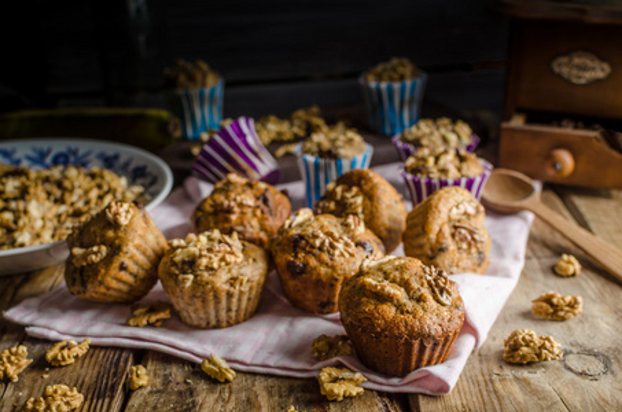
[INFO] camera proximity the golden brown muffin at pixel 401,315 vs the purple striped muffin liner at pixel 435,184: The golden brown muffin.
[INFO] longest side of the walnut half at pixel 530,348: 34 millimeters.
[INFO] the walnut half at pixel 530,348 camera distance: 547 millimeters.
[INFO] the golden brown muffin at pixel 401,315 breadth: 70 millimeters.
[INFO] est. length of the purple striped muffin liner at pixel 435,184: 59 millimeters.
